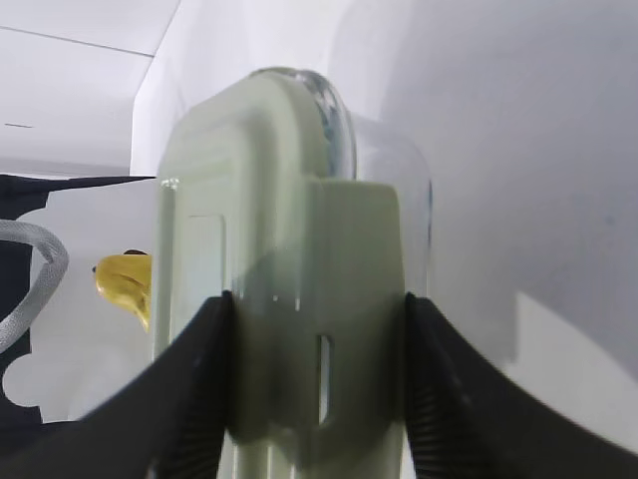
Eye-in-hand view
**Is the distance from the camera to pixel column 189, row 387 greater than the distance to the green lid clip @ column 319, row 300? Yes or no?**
no

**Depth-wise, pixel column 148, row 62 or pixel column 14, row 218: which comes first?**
pixel column 14, row 218

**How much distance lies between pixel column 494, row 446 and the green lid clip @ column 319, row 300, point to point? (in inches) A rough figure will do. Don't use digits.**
two inches

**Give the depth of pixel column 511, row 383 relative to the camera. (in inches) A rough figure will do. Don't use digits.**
three inches

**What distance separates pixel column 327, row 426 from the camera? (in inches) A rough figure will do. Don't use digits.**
four inches

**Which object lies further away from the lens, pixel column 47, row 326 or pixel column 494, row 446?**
pixel column 47, row 326

